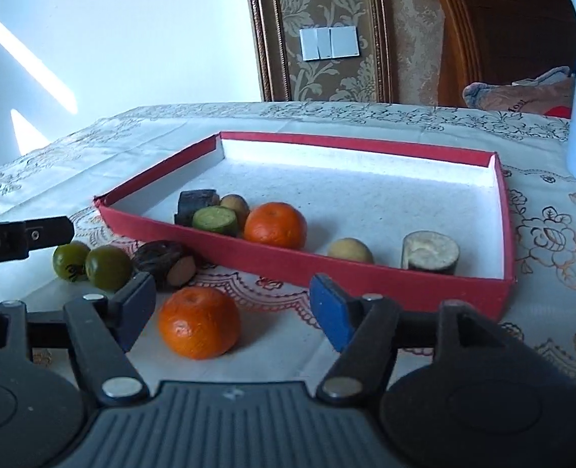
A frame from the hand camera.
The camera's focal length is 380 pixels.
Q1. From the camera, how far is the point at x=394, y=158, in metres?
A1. 0.356 m

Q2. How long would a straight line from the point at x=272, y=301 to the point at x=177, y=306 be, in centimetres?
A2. 6.6 cm

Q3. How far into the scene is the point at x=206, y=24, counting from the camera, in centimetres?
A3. 87.3 cm

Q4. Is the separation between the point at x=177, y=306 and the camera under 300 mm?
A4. yes

